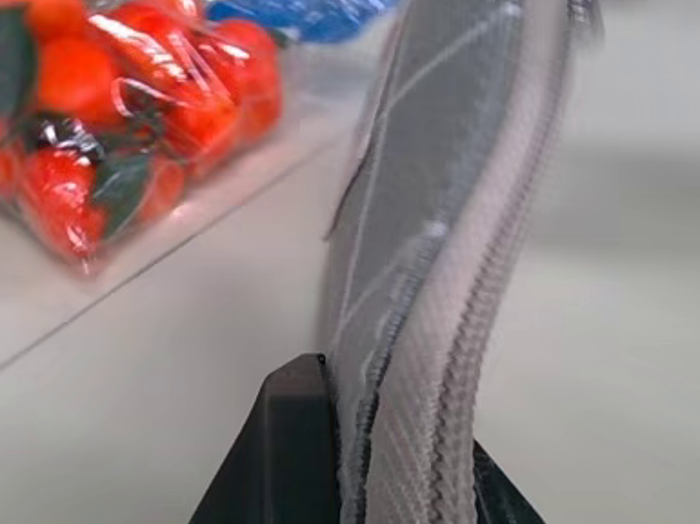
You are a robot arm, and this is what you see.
Relative to the camera, pixel (222, 122) sits at a depth of 305 mm.
The range from the camera to pixel (386, 295) is 71 mm.
With pixel (444, 388) set to zero depth, pixel (13, 350) sits at 172 mm.
In camera coordinates, pixel (171, 235) has a depth of 290 mm.
The actual distance between pixel (222, 122) and pixel (171, 235) is close to 53 mm.
Pixel (66, 290) appears at a camera distance of 262 mm.
Relative to the camera, pixel (135, 237) sits at a depth of 289 mm.
